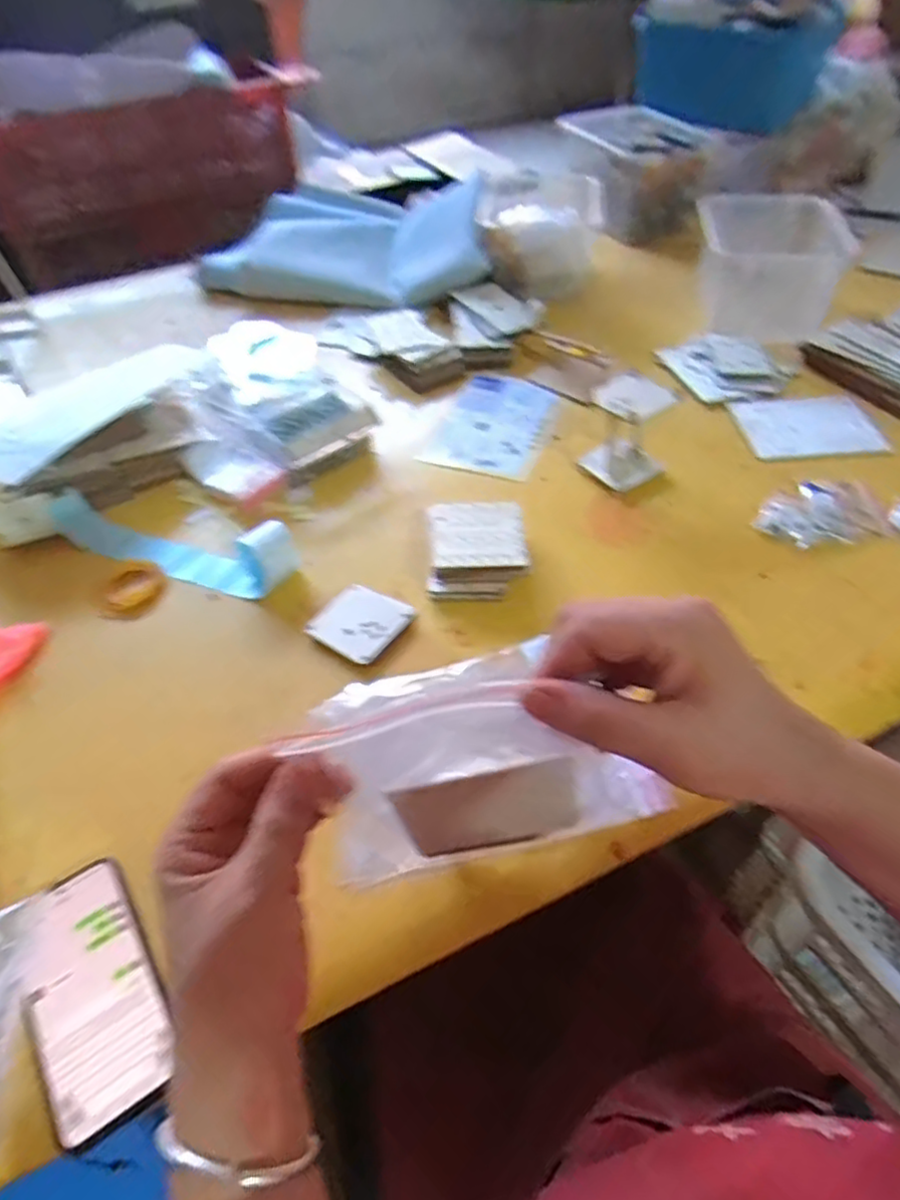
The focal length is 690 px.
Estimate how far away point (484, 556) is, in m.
0.666
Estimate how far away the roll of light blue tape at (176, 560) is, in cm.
70.6
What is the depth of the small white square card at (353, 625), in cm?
64.6
